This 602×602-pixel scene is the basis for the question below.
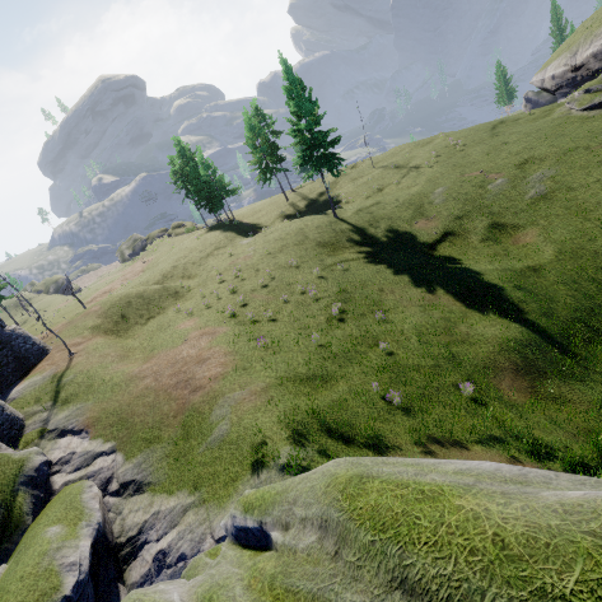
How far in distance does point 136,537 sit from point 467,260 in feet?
84.3

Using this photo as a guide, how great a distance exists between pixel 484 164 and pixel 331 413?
1251 inches

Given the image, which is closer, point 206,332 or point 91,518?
point 91,518

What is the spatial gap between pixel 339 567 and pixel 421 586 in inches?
34.1

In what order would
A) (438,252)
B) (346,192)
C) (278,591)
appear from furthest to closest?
(346,192)
(438,252)
(278,591)

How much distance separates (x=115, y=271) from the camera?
74825 millimetres

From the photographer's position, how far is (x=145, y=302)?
1369 inches

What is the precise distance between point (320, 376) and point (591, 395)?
37.9ft

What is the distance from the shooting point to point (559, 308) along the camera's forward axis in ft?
78.4

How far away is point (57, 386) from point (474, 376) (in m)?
24.2

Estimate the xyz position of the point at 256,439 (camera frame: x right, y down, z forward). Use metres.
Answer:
(-1.75, 5.16, 15.60)

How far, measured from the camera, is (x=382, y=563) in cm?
263

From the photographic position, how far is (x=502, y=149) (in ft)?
130

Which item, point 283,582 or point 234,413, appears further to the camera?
point 234,413

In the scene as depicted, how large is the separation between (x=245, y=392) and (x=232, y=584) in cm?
1451

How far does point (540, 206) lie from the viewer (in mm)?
31221

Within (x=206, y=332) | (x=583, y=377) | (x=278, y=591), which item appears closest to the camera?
(x=278, y=591)

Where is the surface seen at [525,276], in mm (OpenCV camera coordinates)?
(13585, -1596, 26376)

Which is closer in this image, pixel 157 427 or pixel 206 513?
pixel 206 513

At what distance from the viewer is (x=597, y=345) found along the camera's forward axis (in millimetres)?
21660

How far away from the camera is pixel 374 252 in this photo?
33419 millimetres

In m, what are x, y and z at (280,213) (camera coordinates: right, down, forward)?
(-2.85, -11.65, 52.79)

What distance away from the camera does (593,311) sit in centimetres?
2354
